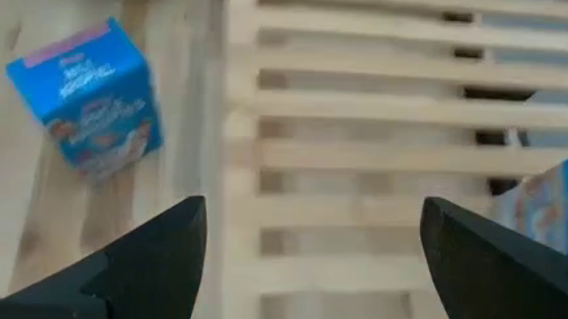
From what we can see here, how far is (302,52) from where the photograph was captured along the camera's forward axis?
225 millimetres

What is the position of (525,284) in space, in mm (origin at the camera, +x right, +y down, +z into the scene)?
(39, 20, 68)

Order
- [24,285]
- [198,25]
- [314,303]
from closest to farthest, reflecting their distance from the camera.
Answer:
[314,303], [24,285], [198,25]

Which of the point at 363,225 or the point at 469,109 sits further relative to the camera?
the point at 469,109

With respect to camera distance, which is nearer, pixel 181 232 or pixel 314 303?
pixel 181 232

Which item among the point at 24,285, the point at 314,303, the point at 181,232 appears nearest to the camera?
the point at 181,232

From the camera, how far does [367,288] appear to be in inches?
7.05

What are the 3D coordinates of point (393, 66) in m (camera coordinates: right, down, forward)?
(0.060, -0.051, 0.229)

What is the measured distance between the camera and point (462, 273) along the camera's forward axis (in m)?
0.087

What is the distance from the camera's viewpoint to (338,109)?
212 mm

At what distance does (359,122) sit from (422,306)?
0.090m

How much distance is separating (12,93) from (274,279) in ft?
1.074

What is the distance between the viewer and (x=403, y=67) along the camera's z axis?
0.230 meters

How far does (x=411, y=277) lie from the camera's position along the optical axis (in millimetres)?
183

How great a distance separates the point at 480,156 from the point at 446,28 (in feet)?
0.273

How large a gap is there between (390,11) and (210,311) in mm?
250

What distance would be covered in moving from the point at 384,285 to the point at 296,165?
0.065 meters

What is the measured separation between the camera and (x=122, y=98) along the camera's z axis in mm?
275

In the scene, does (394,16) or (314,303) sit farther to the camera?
(394,16)

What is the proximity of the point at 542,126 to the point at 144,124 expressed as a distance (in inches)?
10.37

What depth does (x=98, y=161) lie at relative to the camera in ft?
1.053

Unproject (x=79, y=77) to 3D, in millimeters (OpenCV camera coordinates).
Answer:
(-122, -49, 247)

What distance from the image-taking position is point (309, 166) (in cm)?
19.8
